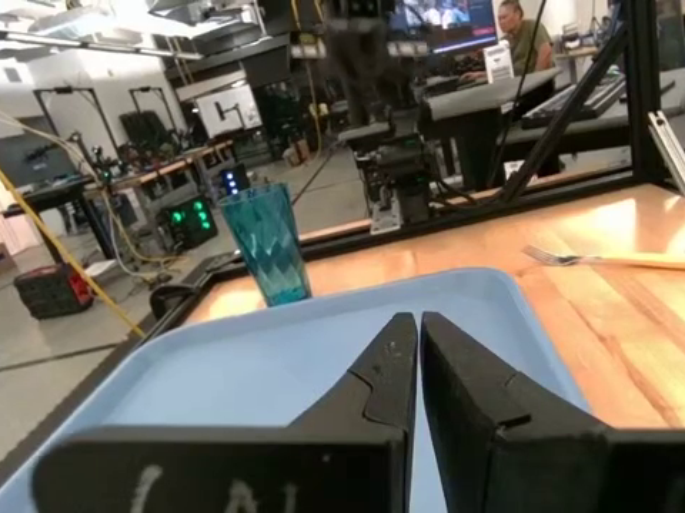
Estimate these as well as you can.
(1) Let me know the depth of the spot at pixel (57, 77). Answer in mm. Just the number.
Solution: 5271
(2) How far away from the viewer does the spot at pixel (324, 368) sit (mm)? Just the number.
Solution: 457
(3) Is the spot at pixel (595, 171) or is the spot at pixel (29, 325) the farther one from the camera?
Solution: spot at pixel (29, 325)
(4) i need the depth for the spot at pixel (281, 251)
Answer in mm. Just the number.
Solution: 597
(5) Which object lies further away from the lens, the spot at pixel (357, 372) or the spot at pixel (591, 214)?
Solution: spot at pixel (591, 214)
